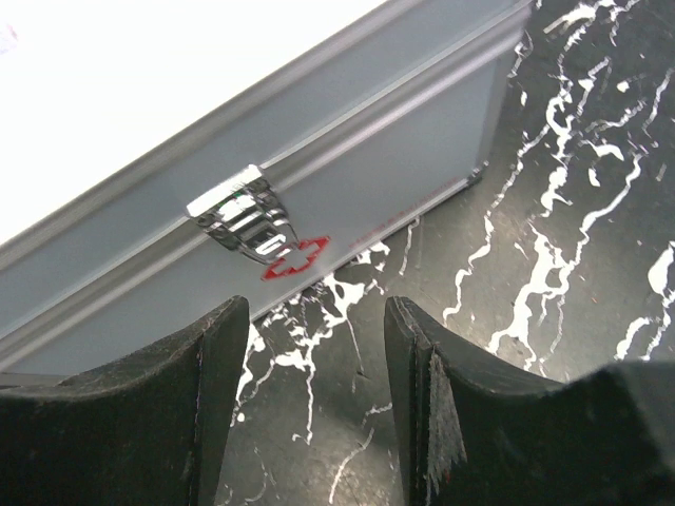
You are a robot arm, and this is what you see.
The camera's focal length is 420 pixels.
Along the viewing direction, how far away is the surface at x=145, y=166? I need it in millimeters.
113 mm
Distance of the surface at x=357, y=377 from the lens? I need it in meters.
0.237 m
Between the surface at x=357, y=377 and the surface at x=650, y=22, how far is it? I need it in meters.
0.296 m
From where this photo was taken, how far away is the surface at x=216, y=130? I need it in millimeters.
115 mm
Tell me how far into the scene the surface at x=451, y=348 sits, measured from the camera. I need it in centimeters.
9.2 cm
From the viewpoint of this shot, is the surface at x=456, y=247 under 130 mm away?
no
